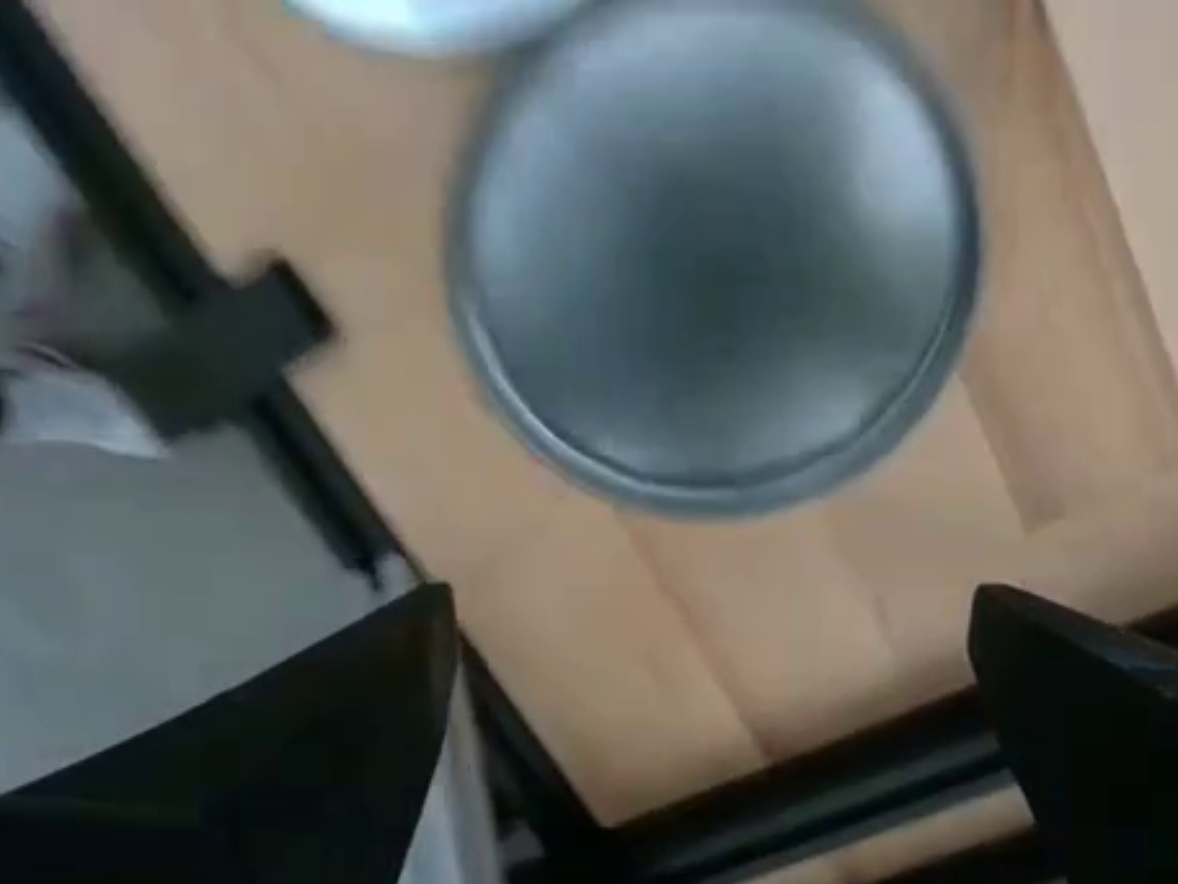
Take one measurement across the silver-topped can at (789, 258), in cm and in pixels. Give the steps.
Real size ≈ 6.5 cm
Edge pixels: (448, 258), (977, 258)
Apparent size = 977 − 448 = 529 px
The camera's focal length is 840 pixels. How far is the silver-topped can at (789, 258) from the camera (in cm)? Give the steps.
Depth = focal length × real size ÷ apparent size = 840 × 6.5 ÷ 529 = 10.3 cm
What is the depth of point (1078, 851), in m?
0.086
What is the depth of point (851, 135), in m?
0.095
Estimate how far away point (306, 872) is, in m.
0.069
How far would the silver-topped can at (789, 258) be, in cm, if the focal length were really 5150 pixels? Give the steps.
Depth = focal length × real size ÷ apparent size = 5150 × 6.5 ÷ 529 = 63.3 cm
